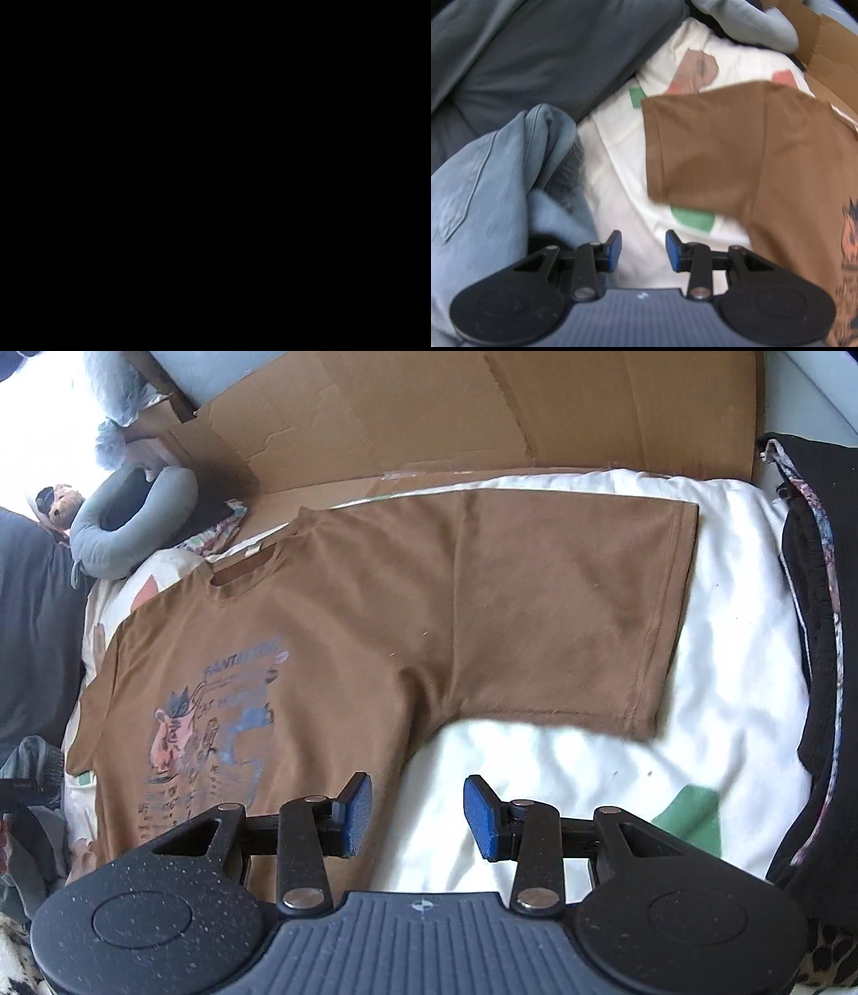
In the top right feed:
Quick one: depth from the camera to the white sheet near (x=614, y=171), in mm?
I'd estimate 243 millimeters.

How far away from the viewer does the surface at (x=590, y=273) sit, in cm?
Looks like 6.9 centimeters.

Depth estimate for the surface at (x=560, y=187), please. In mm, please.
Depth: 236 millimeters.

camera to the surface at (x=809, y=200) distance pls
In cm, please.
Looks like 18.1 centimeters.

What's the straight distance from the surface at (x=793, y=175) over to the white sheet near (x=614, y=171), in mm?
~231 millimeters

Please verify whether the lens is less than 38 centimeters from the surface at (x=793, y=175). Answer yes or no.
yes

